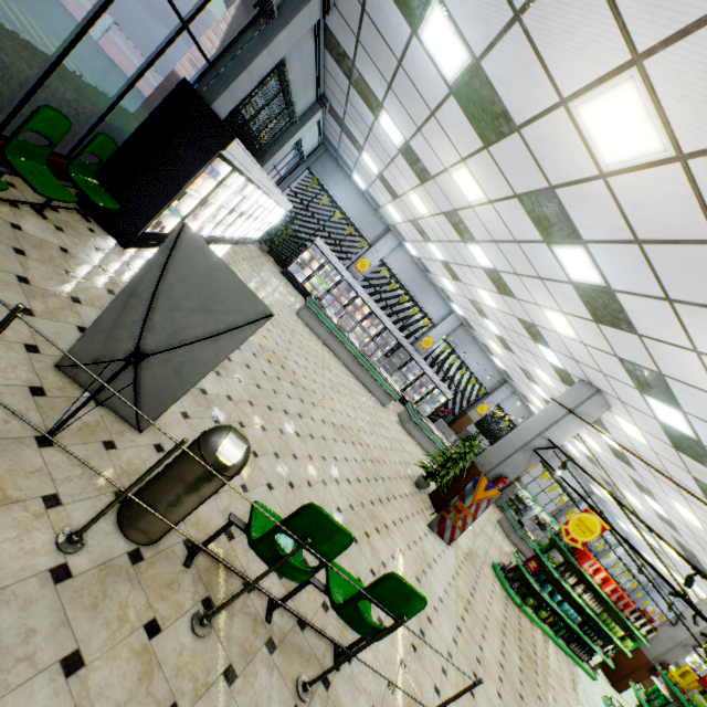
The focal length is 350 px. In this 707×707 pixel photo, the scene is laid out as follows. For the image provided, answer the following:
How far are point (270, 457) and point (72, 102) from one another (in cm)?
498

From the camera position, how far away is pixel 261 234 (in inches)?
583

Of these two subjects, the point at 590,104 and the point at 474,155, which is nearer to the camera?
the point at 590,104

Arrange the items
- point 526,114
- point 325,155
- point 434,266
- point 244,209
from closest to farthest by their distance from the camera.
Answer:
1. point 526,114
2. point 244,209
3. point 434,266
4. point 325,155

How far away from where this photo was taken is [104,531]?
2.29m

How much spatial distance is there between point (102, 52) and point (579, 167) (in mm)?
25870

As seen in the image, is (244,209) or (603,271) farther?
(244,209)

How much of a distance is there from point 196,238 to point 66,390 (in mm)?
1658

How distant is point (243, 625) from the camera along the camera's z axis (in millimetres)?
2629

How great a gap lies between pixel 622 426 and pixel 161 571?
1044cm

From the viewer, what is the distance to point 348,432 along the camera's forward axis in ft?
25.7

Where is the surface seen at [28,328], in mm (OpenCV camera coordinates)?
(-2664, -204, 2895)

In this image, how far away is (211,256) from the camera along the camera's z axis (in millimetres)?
2430

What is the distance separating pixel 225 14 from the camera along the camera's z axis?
537cm

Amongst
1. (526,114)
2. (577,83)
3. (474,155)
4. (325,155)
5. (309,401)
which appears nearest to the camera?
(577,83)

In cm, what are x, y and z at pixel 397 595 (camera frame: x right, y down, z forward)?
(32, 180, 262)

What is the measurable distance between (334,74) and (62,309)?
824 cm

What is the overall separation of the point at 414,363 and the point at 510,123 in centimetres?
1416

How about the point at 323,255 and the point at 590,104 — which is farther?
the point at 323,255

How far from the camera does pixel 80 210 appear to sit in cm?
466

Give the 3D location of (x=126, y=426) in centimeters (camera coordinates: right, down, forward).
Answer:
(-194, 63, 302)

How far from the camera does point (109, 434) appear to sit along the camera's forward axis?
2.83 m

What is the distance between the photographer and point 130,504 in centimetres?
241
